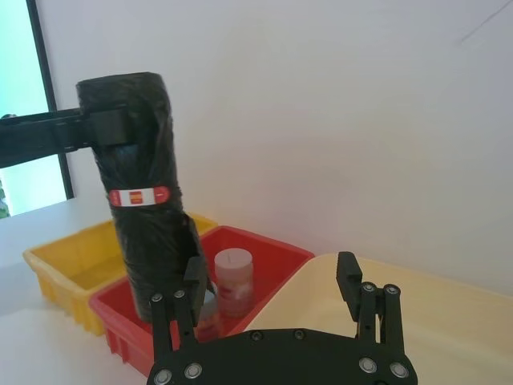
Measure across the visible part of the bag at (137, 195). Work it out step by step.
Actual size ~ 4.3 cm
Opposite edges: (110, 203), (177, 184)
Size in pixels = sqrt((177 - 110)**2 + (203 - 184)**2) = 70 px
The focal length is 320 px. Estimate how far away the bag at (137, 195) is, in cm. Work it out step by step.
Distance = focal length * actual size / size in pixels = 320 * 4.3 / 70 = 19.7 cm
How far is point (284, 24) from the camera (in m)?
0.47
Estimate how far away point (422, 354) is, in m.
0.37
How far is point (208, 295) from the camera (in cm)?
34.3
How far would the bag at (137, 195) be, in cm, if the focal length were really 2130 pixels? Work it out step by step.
Distance = focal length * actual size / size in pixels = 2130 * 4.3 / 70 = 130.8 cm
